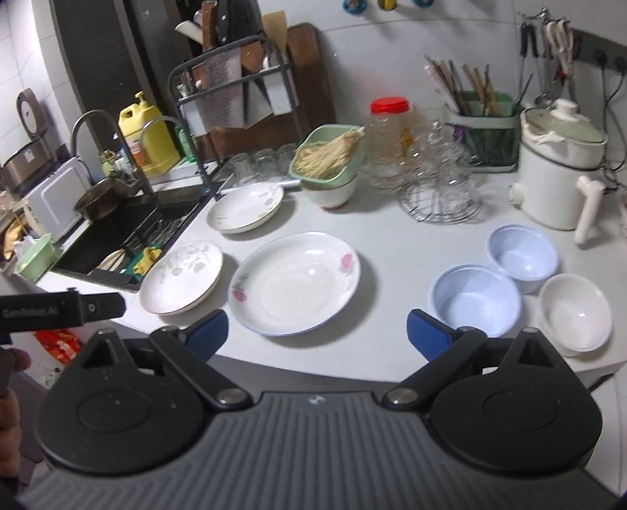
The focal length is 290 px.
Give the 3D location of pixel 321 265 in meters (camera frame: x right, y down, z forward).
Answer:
(0.007, 0.042, 0.463)

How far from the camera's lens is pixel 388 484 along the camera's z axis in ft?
0.10

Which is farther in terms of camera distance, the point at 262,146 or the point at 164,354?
the point at 262,146

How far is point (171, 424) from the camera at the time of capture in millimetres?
42

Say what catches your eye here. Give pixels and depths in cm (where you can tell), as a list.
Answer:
- leaf-patterned plate [182, 277]: 52.8 cm
- chopstick holder [482, 130]: 52.3 cm
- white bowl [574, 310]
- smaller plate [246, 208]: 67.8 cm
- white cooker [557, 177]: 34.3 cm
- rose-patterned plate [296, 283]: 44.9 cm

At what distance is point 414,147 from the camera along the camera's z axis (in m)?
0.54

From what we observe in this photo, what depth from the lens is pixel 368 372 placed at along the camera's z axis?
314 millimetres

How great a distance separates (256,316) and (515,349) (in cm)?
37.8

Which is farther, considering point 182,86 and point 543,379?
point 182,86

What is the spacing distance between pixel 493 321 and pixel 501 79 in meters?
0.57

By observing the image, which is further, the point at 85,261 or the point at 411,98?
the point at 85,261

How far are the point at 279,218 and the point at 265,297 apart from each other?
224mm

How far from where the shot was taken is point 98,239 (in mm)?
991

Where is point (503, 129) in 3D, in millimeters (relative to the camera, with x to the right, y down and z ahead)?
(408, -241, 505)

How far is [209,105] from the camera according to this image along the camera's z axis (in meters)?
0.59

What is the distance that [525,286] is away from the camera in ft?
1.04

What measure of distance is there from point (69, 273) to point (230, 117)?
719mm

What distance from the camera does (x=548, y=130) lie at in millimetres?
319
